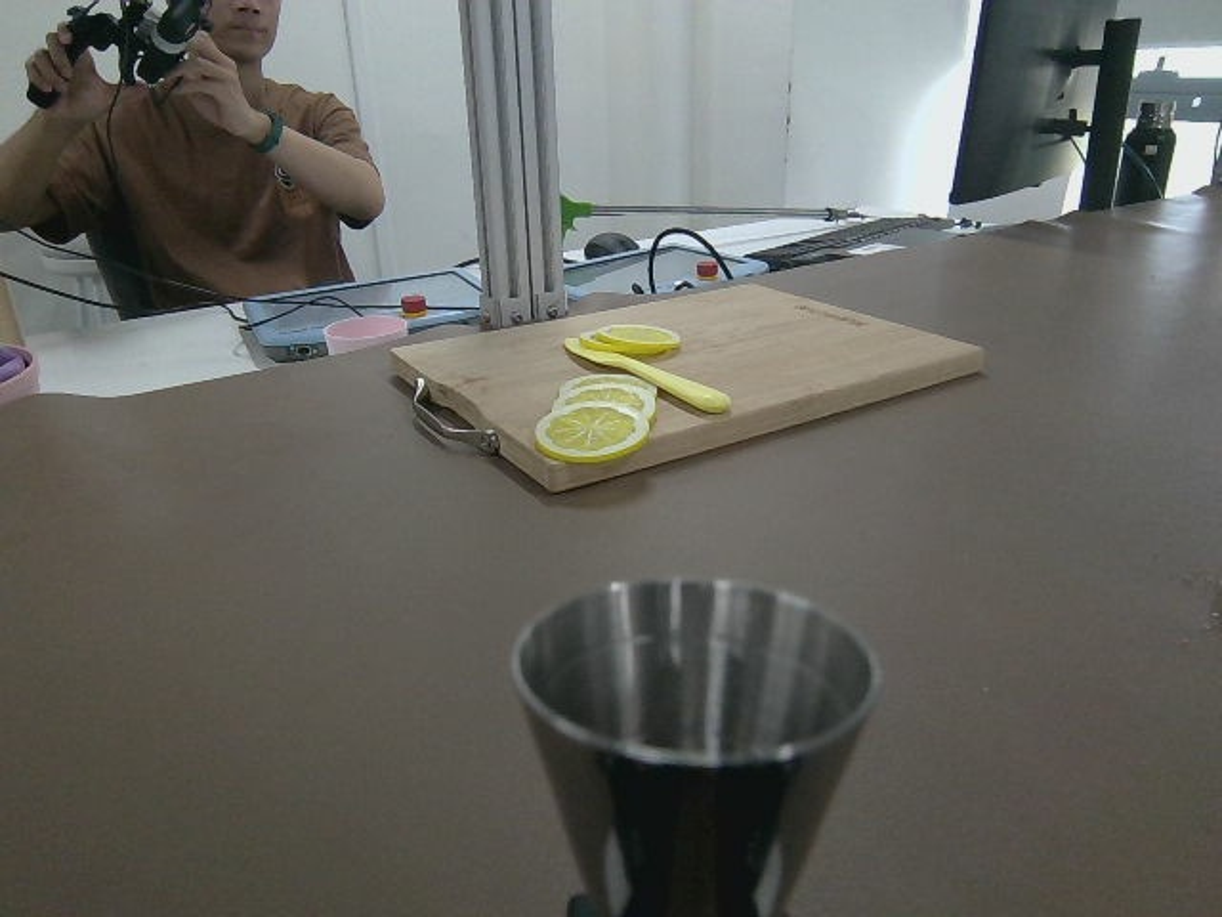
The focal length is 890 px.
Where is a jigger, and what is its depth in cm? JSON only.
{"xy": [697, 711], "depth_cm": 13.6}
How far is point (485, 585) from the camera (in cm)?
37.0
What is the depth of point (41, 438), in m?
0.530
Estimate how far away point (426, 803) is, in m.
0.261
